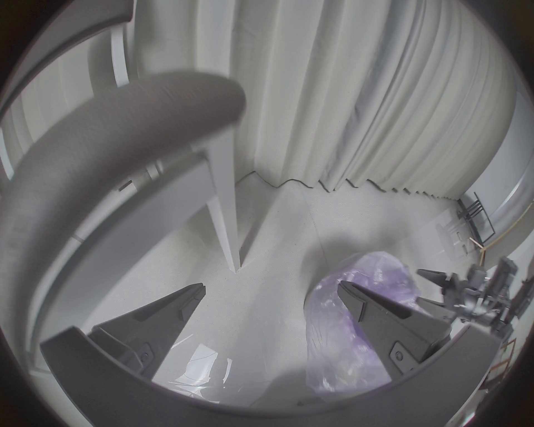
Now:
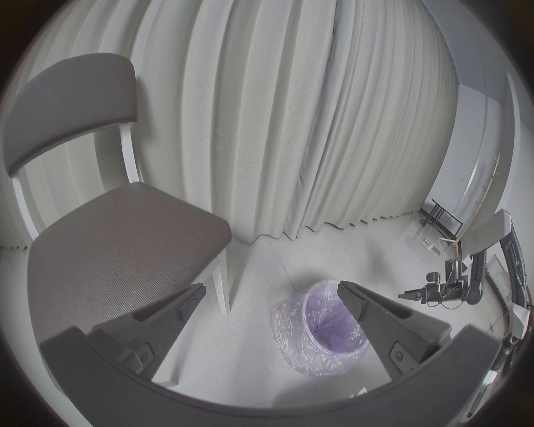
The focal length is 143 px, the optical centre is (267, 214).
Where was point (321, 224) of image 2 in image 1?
[363, 180]
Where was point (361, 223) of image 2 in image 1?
[404, 191]
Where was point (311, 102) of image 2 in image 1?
out of view
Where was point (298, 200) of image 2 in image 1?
[346, 140]
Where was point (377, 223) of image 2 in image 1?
[418, 198]
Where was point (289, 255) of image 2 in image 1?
[321, 208]
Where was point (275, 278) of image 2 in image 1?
[302, 234]
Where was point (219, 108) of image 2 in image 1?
out of view
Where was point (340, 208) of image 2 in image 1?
[389, 167]
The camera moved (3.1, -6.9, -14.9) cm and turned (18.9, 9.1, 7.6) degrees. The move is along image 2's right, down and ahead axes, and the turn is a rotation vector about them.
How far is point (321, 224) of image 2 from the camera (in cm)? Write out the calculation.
In image 1: (363, 180)
Lens distortion: too large to triangulate
Depth ~ 95.1 cm
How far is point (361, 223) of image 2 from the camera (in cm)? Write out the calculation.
In image 1: (404, 191)
Lens distortion: too large to triangulate
Depth ~ 122.1 cm
